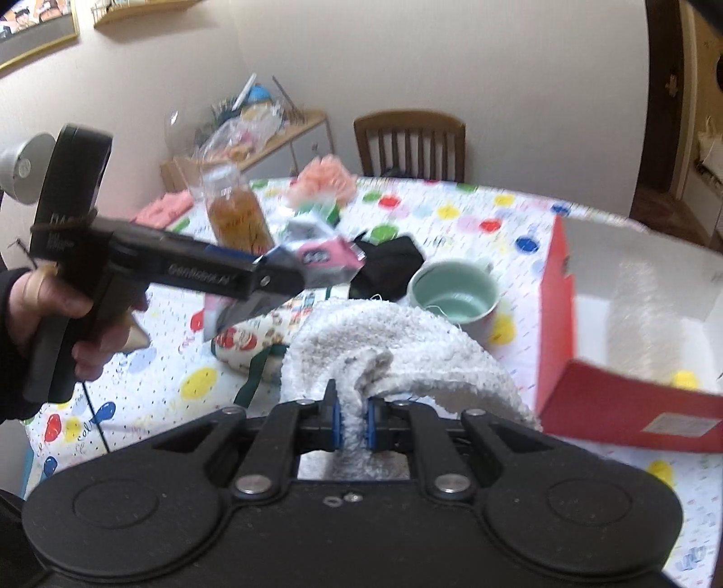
Which is closest to the camera between the fluffy white towel at (398, 344) and the printed cloth at (253, 330)? Tell me briefly.
=> The fluffy white towel sits closer.
How far are the green mug at (452, 294) and the spot at pixel (83, 175) from each other? Tell me briefly.
=> Around 13.1 inches, point to point.
Does the gap between the lens and the spot at pixel (428, 456) exceed 6.4 inches? Write 1 for yes and 0 for no.
=> 0
What's the distance to the green mug at (452, 294) from the camera position? Tell me briefly.
=> 13.4 inches or so.
Say how far the fluffy white towel at (398, 344) is from the printed cloth at (253, 330). Tell me briefly.
=> 9.9 inches
distance from camera to the spot at pixel (551, 391)? Tell me briefly.
=> The depth is 8.5 inches.
At what distance from the camera does the spot at pixel (343, 366) appear? Tell me briefly.
=> Approximately 5.1 inches.
